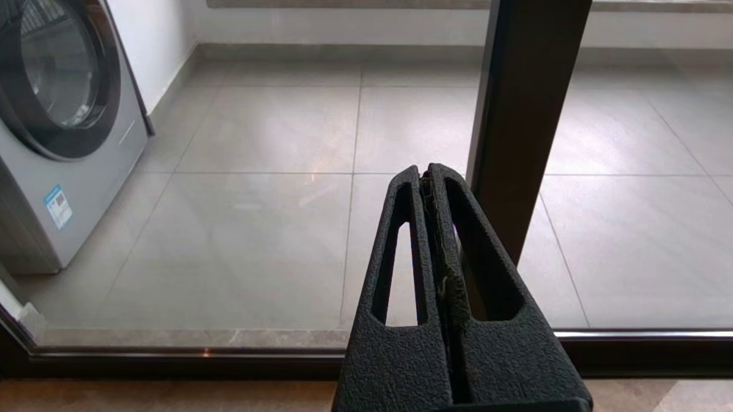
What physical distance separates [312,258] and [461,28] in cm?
128.8

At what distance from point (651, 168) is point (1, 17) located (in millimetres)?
1831

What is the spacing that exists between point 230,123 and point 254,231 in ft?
1.934

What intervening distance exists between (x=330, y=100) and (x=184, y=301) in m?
1.026

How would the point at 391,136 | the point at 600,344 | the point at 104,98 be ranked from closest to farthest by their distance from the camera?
1. the point at 600,344
2. the point at 104,98
3. the point at 391,136

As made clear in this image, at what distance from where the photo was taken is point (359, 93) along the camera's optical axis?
6.440 ft

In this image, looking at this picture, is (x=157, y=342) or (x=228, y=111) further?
(x=228, y=111)

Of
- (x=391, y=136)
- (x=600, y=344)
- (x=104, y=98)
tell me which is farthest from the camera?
(x=391, y=136)

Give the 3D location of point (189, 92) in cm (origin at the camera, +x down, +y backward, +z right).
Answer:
(-45.3, -190.5, -70.9)

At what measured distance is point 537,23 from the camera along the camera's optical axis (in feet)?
1.523

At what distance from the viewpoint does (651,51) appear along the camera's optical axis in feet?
6.752

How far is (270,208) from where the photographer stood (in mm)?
1486

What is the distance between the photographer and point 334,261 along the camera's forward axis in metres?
1.328

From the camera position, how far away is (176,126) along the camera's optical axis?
1770 mm

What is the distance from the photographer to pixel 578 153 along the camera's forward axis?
1.646m

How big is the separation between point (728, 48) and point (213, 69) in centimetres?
226.6

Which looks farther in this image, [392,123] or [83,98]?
[392,123]

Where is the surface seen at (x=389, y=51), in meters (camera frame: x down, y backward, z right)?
(-0.708, -2.151, 0.104)

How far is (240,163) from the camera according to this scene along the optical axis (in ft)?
5.404

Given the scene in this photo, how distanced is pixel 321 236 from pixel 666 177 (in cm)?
116.0

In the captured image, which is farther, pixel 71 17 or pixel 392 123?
pixel 392 123

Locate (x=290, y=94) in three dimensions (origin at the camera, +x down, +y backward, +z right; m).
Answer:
(-0.465, -1.974, -0.319)

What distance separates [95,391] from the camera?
97.2 cm
